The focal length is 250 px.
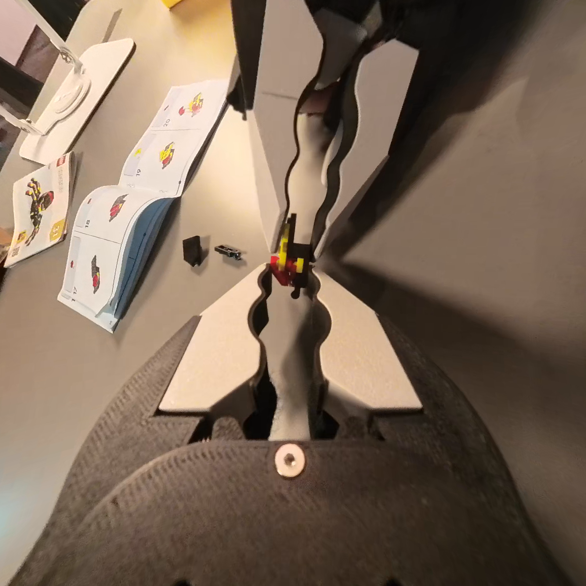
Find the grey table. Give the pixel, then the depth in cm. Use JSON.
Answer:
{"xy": [222, 190], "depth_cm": 21.0}

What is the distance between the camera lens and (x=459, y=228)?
13.4cm

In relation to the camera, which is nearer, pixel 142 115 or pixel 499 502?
pixel 499 502

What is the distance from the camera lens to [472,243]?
0.424 feet

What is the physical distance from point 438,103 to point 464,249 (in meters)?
0.104

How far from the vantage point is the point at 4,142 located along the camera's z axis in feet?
8.993

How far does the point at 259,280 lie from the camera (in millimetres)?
117

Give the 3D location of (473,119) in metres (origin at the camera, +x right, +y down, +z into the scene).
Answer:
(0.108, -0.104, 0.148)

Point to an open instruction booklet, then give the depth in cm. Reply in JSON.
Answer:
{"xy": [127, 222], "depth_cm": 20.2}

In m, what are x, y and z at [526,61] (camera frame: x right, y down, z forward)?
(0.138, -0.138, 0.146)

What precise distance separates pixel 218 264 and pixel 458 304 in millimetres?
157

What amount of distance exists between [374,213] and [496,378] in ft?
0.349

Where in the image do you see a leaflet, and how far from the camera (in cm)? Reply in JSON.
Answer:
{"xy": [38, 203], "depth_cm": 31.4}

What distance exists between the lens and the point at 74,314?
234mm

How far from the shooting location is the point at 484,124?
5.69 inches

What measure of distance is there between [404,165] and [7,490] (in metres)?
0.388

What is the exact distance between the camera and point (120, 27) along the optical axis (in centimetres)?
41.1

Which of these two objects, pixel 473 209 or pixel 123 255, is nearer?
pixel 473 209

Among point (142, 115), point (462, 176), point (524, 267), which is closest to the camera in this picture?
point (524, 267)

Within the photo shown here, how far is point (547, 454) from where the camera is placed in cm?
9.8
